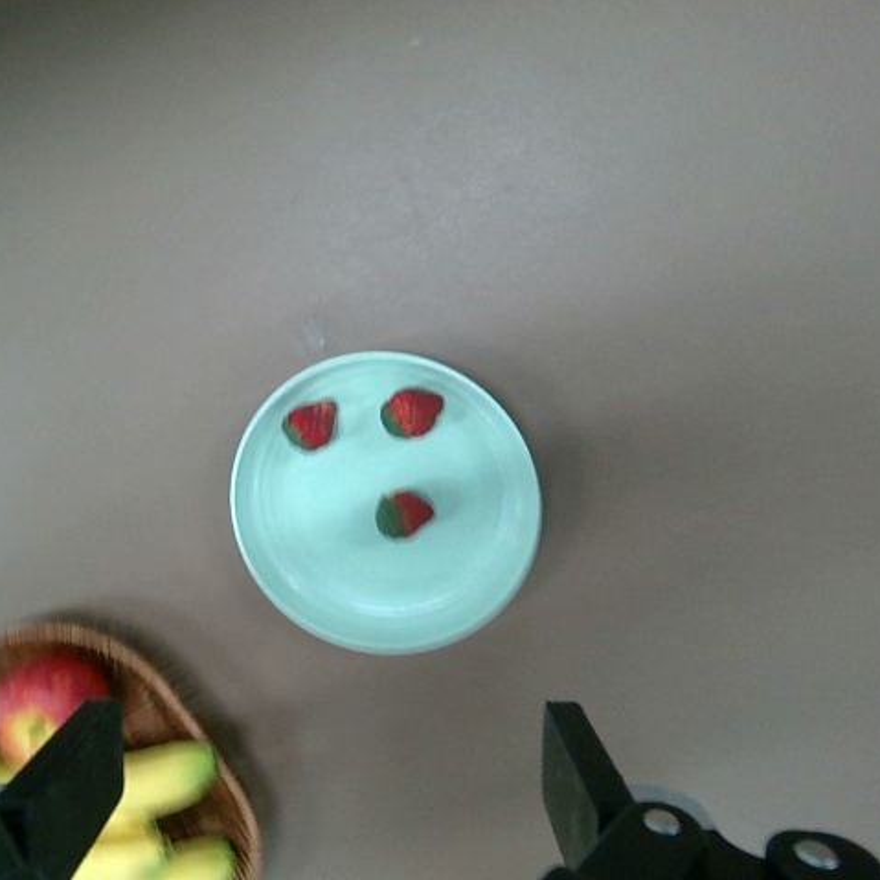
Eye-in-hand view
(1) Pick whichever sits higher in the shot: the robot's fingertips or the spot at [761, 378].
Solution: The spot at [761, 378]
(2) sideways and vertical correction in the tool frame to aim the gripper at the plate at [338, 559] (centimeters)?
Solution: Left: 2 centimeters / down: 4 centimeters
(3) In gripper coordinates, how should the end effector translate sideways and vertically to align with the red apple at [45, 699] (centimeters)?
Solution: Left: 21 centimeters / down: 13 centimeters
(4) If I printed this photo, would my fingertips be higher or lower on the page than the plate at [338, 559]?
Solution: Lower
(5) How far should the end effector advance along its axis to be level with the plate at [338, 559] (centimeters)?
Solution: About 31 centimeters
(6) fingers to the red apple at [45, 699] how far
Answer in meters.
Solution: About 0.38 meters
